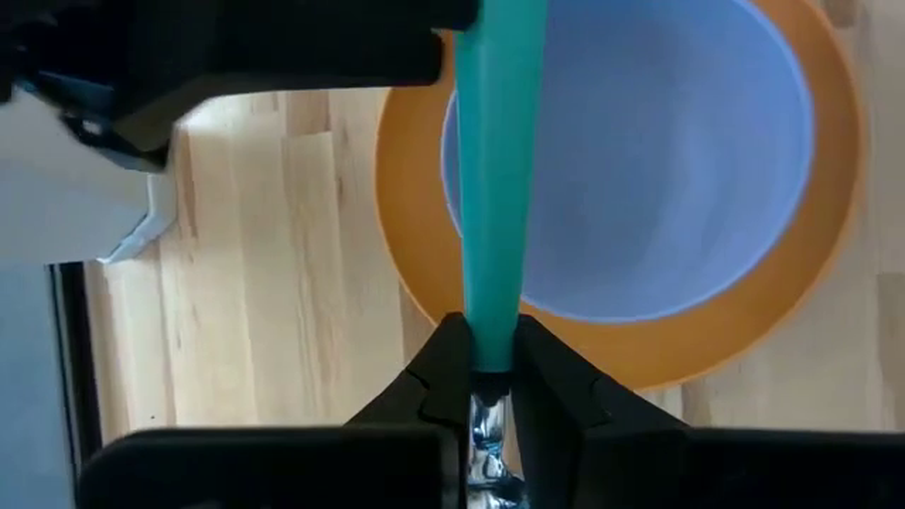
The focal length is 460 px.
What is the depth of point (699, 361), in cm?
24.0
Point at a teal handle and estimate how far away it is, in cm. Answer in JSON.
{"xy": [501, 47], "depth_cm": 7.4}
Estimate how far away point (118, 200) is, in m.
0.33
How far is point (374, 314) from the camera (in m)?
0.33
